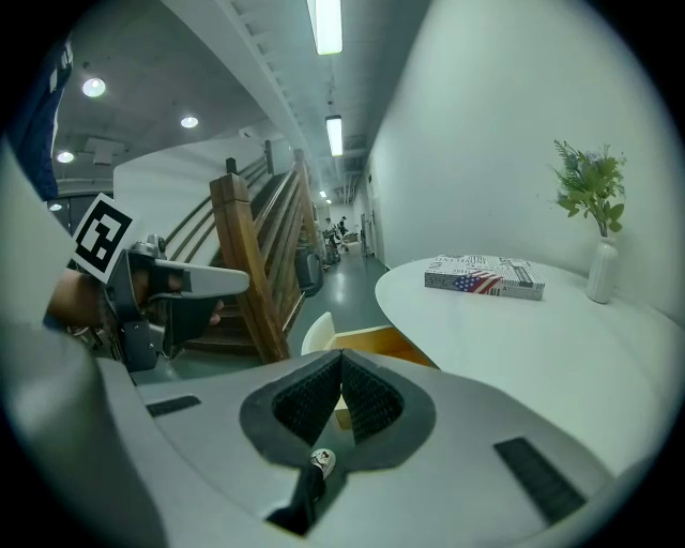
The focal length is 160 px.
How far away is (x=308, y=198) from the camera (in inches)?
98.18

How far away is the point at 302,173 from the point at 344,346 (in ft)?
8.89

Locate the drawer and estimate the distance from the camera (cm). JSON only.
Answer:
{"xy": [376, 345], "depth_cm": 44.6}

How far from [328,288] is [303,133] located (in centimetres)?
249.6

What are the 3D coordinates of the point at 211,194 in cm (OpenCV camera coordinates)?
(-70.1, -41.3, 66.2)

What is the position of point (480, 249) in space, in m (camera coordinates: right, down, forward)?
(0.672, -0.109, 0.650)

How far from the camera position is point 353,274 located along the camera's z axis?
2.89 metres

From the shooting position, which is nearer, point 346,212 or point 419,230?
point 419,230

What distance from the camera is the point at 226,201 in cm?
68.2

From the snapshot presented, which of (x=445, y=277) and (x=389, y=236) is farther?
(x=389, y=236)

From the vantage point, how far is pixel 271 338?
915 millimetres

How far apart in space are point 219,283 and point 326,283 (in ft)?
8.22

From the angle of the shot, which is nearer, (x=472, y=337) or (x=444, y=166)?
(x=472, y=337)

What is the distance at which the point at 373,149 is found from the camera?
7.494 ft

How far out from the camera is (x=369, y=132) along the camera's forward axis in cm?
220.1

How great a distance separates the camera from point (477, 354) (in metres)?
0.15

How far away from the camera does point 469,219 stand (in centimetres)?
68.7

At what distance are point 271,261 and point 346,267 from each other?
2.25 metres
